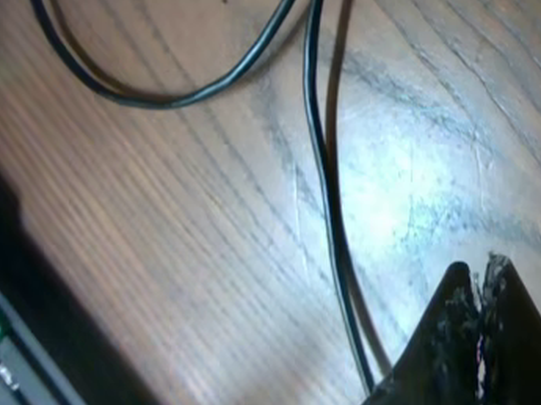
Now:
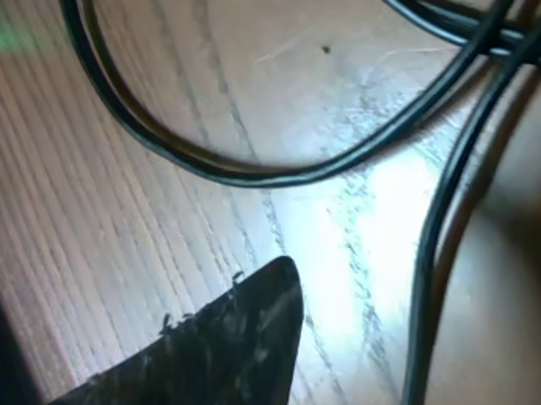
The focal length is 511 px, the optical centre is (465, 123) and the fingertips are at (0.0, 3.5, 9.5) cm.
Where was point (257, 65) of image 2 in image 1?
[184, 27]
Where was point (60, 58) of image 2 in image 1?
[49, 67]
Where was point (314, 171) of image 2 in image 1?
[228, 76]
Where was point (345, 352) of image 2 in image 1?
[285, 200]
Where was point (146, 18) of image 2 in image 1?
[103, 18]
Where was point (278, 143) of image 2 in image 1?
[208, 74]
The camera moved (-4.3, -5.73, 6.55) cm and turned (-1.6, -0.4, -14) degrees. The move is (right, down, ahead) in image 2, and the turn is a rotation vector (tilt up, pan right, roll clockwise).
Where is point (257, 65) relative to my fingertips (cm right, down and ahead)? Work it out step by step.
Same point in image 1: (184, 27)
Lens distortion: small
Corrected for the turn = (184, 27) rotated by (1.6, 0.4, 14) degrees = (220, -52)
Disparity in y = -52 - 65 = -117 px
Pixels from centre = -52 - 123 = -175 px
Depth = (focal length * move down - pixels from centre * move ahead) / disparity = (511 * (-5.73) - (-175) * 6.55) / (-117) = (-2928.03 - (-1146.25)) / (-117) = -1781.78 / (-117) = 15.2 cm
Right of the camera = (x - centre x) * depth / focal length = (257 - 465) * 15.2 / 511 = -6.2 cm
Down from the camera = (y - centre y) * depth / focal length = (65 - 123) * 15.2 / 511 = -1.7 cm
Offset = (right, down, depth) - fingertips = (-6.2, -1.7, 15.2) - (0.0, 3.5, 9.5) = (-6.2, -5.2, 5.7) cm
Between the fingers? no
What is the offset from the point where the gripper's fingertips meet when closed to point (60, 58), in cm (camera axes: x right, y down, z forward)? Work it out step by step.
Same point in image 1: (49, 67)
Lens distortion: small
Corrected for the turn = (49, 67) rotated by (1.6, 0.4, 14) degrees = (80, -46)
Disparity in y = -46 - 58 = -104 px
Pixels from centre = -46 - 123 = -169 px
Depth = (focal length * move down - pixels from centre * move ahead) / disparity = (511 * (-5.73) - (-169) * 6.55) / (-104) = (-2928.03 - (-1106.95)) / (-104) = -1821.08 / (-104) = 17.5 cm
Right of the camera: about -14.1 cm
Down from the camera: about -2.2 cm
Offset = (right, down, depth) - fingertips = (-14.1, -2.2, 17.5) - (0.0, 3.5, 9.5) = (-14.1, -5.7, 8.0) cm
Between the fingers? no
